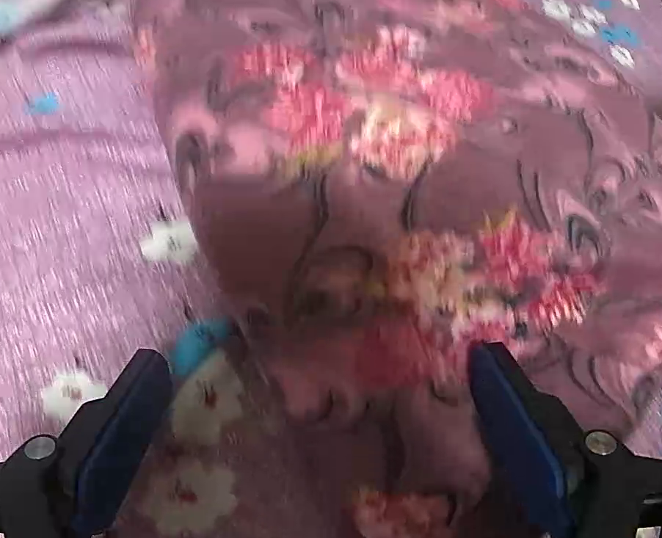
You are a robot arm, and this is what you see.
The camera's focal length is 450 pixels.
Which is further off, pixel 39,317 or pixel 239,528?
pixel 39,317
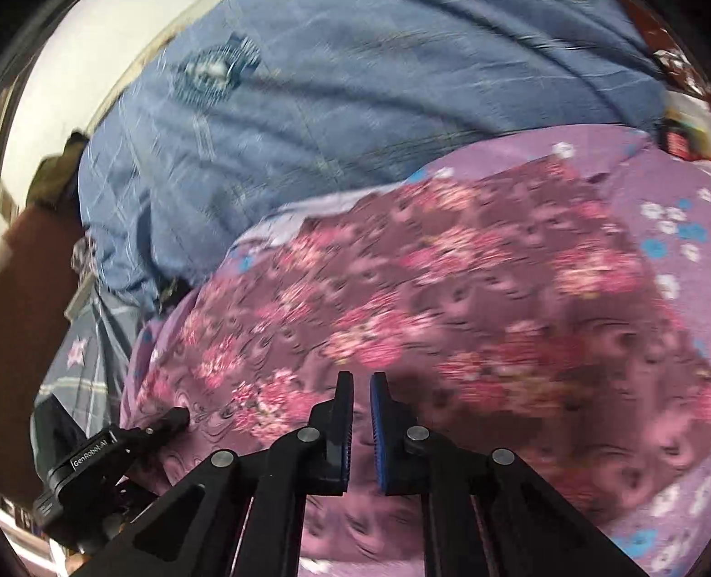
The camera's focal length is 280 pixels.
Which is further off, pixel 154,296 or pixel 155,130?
pixel 154,296
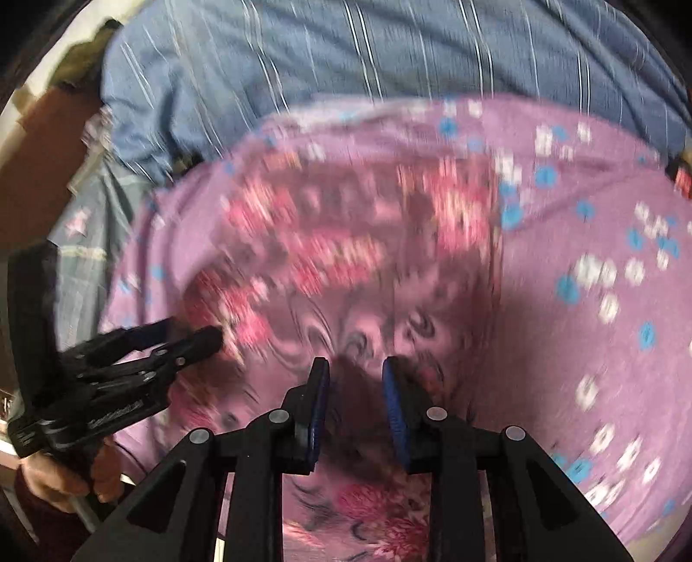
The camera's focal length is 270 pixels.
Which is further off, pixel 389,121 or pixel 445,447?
pixel 389,121
